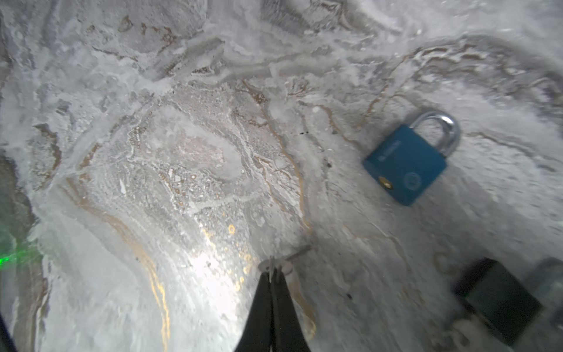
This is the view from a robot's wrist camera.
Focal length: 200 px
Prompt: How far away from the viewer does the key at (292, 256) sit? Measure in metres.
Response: 0.130 m

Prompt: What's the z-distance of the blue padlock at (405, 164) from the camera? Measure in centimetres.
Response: 12.2 cm

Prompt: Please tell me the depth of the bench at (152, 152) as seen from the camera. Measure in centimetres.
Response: 15.1 cm

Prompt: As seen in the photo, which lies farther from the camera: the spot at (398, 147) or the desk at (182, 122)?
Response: the desk at (182, 122)

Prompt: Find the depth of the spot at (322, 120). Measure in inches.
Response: 5.7 in

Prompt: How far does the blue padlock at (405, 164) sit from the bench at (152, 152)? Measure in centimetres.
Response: 17.7 cm

